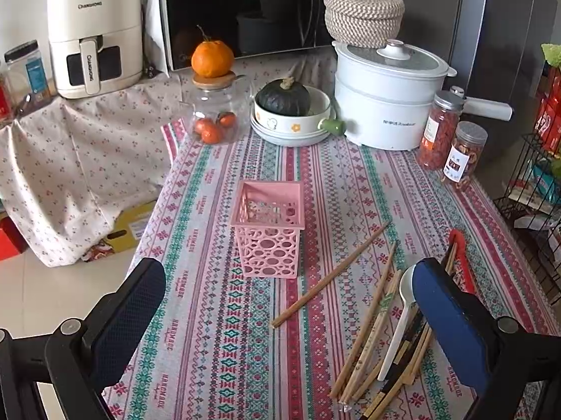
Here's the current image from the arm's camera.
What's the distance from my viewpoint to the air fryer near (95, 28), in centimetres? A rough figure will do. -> Approximately 51 centimetres.
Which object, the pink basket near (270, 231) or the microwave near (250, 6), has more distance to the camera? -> The microwave, it's more distant.
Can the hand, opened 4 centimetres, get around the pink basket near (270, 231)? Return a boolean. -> False
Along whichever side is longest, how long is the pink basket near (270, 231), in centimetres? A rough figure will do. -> I'd put the pink basket near (270, 231) at 12 centimetres.
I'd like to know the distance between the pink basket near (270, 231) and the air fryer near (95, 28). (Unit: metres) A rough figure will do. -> About 0.57 metres, straight-line.
